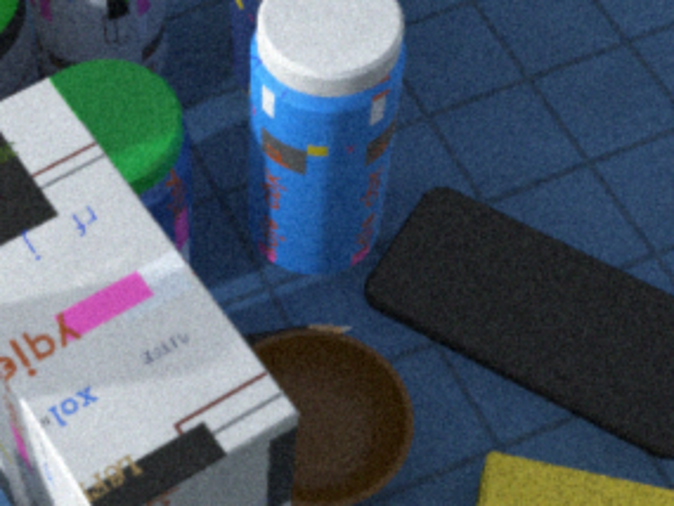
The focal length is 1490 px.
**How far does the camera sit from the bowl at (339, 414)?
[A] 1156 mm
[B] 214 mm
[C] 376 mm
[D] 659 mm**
[D]

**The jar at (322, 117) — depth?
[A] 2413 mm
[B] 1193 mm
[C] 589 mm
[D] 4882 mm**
[C]

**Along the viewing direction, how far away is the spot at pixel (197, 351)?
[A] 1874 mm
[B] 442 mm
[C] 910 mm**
[B]

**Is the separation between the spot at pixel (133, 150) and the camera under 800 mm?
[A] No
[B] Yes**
[B]

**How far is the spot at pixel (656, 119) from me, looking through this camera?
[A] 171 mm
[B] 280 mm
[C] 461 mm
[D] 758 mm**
[D]

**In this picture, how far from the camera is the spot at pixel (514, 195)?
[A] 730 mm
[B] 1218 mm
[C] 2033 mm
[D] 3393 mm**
[A]

